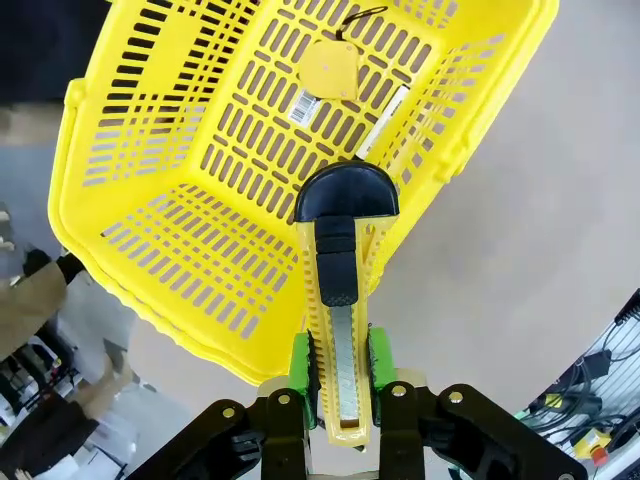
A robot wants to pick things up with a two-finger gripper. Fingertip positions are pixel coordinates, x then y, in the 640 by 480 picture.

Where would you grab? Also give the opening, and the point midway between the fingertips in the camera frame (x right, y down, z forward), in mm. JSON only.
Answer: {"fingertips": [[293, 72], [370, 71]], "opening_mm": 79, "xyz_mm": [14, -175, 340]}

